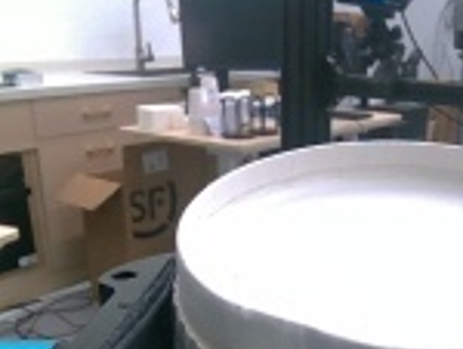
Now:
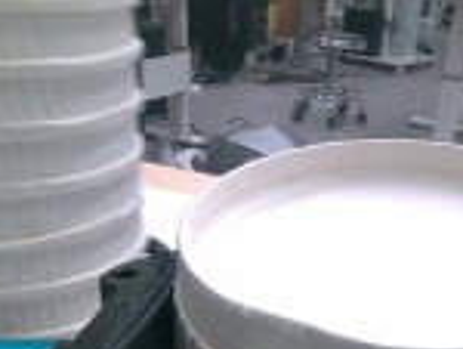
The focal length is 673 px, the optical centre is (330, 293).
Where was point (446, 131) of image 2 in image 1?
out of view
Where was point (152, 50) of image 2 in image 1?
hidden
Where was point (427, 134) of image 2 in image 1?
out of view
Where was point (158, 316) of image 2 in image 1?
on the gripper
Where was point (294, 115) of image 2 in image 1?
hidden
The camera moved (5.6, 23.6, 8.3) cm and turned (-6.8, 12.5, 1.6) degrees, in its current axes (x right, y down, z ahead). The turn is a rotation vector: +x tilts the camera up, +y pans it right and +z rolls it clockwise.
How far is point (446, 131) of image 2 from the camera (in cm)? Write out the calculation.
Same point in image 1: out of view, so can't triangulate
Estimated depth ≈ 280.8 cm
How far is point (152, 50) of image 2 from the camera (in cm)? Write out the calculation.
Same point in image 1: hidden, so can't triangulate
Estimated depth ≈ 269.8 cm
